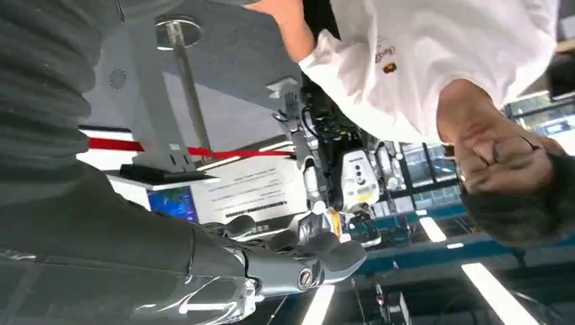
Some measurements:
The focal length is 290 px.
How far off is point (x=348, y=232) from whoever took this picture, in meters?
Around 1.998 m.

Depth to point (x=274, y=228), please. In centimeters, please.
I'd say 781.2 cm.

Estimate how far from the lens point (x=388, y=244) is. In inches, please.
I'd estimate 156.4 in.

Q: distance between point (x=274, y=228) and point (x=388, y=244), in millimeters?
Straight line: 4252 mm.

